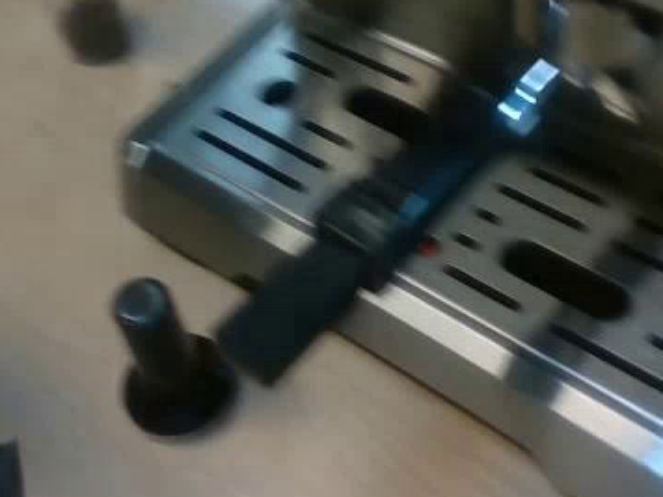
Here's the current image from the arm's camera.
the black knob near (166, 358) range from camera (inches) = 18.1
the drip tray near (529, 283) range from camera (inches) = 17.7
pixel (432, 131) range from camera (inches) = 14.1
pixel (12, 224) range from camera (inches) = 22.7
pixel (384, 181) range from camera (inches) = 13.6
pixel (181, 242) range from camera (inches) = 20.9
